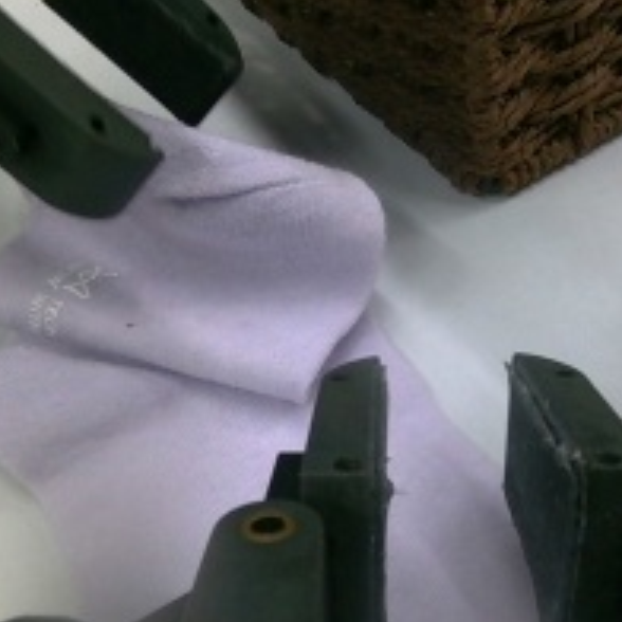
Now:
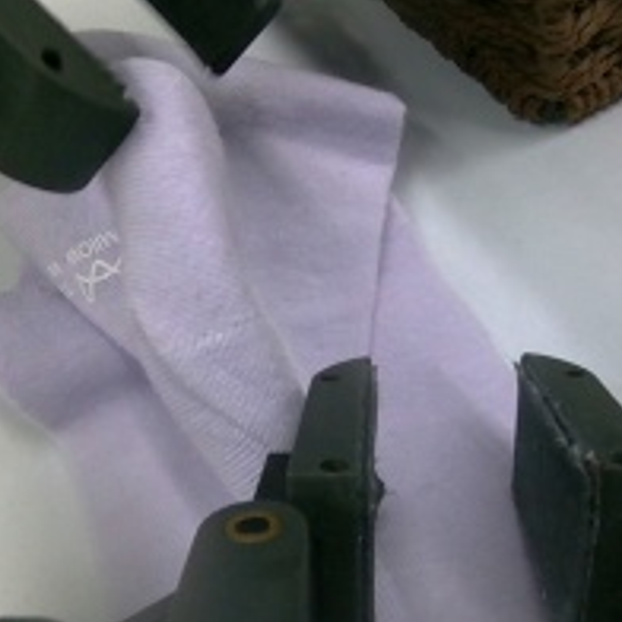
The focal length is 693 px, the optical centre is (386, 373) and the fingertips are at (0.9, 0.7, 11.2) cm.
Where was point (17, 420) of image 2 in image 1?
[0, 473]
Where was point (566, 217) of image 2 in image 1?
[503, 280]
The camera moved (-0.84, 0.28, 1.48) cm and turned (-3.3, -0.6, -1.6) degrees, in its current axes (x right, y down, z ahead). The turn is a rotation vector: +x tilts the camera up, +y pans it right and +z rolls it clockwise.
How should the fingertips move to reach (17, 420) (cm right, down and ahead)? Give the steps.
In image 1: (0, 473)
Lens distortion: small
Without the rotation = (0, 473) rotated by (3.3, 0.6, 1.6) degrees = (10, 422)
Shift in x = 10 − 17 = -7 px, too small to triangulate
Depth ≈ 13.8 cm
Right of the camera = (x − centre x) × depth ÷ focal length = (17 − 386) × 13.8 ÷ 693 = -7.3 cm
Down from the camera = (y − centre y) × depth ÷ focal length = (420 − 373) × 13.8 ÷ 693 = 0.9 cm
From the fingertips = (right, down, depth) − fingertips = (-7.3, 0.9, 13.8) − (0.9, 0.7, 11.2) = (-8.2, 0.2, 2.6) cm
Between the fingers? no
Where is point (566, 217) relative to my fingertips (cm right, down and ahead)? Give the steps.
In image 1: (503, 280)
Lens distortion: small
Without the rotation = (503, 280) rotated by (3.3, 0.6, 1.6) degrees = (515, 242)
Shift in x = 515 − 566 = -51 px
Pixels from centre = 515 − 386 = 129 px
Depth = (focal length × move right − pixels from centre × move ahead) ÷ shift = (693 × (-0.84) − 129 × 1.48) ÷ (-51) = (-582.12 − 190.92) ÷ (-51) = -773.04 ÷ (-51) = 15.2 cm
Right of the camera = (x − centre x) × depth ÷ focal length = (566 − 386) × 15.2 ÷ 693 = 3.9 cm
Down from the camera = (y − centre y) × depth ÷ focal length = (217 − 373) × 15.2 ÷ 693 = -3.4 cm
From the fingertips = (right, down, depth) − fingertips = (3.9, -3.4, 15.2) − (0.9, 0.7, 11.2) = (3.0, -4.1, 4.0) cm
Between the fingers? no
